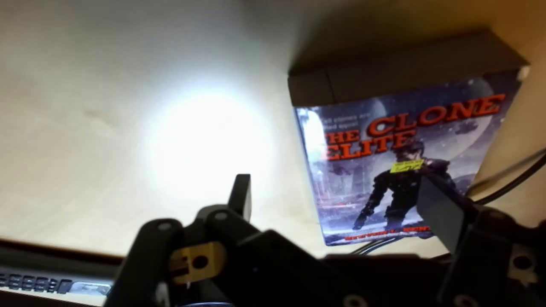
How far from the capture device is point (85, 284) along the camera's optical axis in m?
0.300

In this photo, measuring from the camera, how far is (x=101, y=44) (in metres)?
0.147

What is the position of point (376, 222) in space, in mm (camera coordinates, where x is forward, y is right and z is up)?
(242, 78, -52)

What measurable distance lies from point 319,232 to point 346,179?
0.140 meters

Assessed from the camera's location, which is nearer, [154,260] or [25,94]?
[154,260]

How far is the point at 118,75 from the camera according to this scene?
0.529ft

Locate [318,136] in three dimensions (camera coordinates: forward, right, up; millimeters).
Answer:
(162, 23, 10)

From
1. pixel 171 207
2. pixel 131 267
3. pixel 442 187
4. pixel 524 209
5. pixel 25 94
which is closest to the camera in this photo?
pixel 131 267

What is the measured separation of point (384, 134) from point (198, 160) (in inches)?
4.86

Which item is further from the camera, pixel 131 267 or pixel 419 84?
pixel 419 84

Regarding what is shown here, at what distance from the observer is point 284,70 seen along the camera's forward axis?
0.166 metres

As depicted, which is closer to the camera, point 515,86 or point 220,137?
point 515,86

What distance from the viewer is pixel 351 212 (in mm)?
226

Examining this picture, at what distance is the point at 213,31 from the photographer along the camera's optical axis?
0.481ft

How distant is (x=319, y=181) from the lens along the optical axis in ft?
0.635

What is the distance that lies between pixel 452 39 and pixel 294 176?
13.4cm

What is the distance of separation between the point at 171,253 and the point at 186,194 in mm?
155

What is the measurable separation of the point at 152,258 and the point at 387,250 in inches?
13.08

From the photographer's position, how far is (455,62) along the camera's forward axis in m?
0.147

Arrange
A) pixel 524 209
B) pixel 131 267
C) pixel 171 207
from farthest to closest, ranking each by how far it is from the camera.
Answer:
pixel 524 209, pixel 171 207, pixel 131 267

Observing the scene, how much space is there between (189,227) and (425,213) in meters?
0.112

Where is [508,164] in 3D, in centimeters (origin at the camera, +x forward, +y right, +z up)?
(25.3, 18.8, -0.8)

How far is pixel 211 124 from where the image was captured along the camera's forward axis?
0.631 feet
